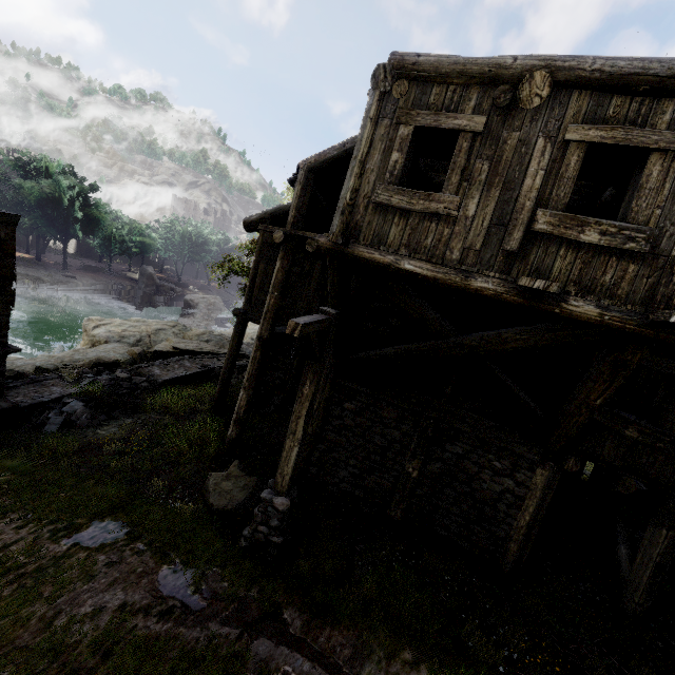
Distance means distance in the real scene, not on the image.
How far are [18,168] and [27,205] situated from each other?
4.44 metres

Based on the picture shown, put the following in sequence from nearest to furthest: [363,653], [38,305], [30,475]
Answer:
1. [363,653]
2. [30,475]
3. [38,305]

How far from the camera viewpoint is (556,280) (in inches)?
183

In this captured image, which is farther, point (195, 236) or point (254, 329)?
point (195, 236)

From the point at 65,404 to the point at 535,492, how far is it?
13.8 m

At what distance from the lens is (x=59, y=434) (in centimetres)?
922

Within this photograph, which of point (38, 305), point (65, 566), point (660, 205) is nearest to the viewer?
point (660, 205)

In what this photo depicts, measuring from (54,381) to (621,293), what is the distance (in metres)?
17.1

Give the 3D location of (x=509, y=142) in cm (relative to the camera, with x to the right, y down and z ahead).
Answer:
(243, -274, 475)

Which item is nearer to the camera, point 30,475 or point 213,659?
point 213,659

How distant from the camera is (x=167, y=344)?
22.0 metres

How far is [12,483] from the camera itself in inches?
262

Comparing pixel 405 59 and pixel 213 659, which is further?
pixel 405 59

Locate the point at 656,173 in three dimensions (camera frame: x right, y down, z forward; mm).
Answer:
(3958, -2035, 4188)

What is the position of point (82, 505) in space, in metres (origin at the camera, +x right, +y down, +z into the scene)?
(-4.93, 3.26, 6.54)

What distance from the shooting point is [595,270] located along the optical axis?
4.48m

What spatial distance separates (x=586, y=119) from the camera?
175 inches

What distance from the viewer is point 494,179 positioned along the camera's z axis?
4852 mm

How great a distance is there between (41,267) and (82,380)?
38.0m

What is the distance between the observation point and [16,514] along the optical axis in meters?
6.10

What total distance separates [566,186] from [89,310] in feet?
139

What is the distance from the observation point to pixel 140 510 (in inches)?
265

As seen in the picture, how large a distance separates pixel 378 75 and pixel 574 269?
4170 millimetres
